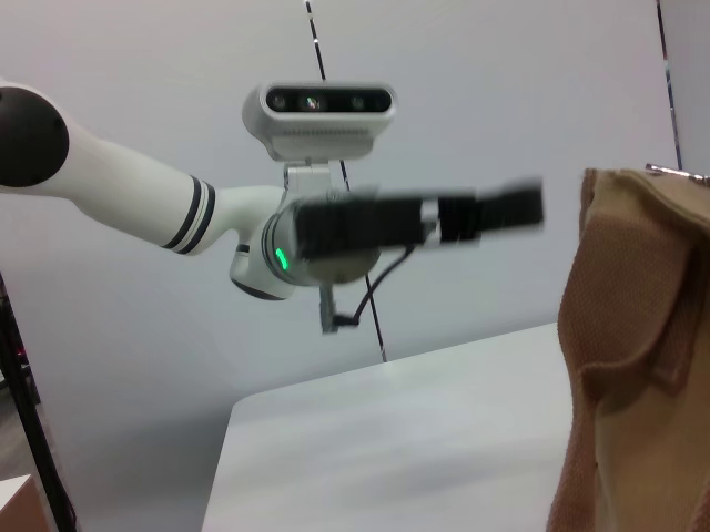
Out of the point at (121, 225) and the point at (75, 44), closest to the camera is the point at (121, 225).
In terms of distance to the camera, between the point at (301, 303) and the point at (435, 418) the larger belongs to the point at (301, 303).
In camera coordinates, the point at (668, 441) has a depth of 10.8 in.
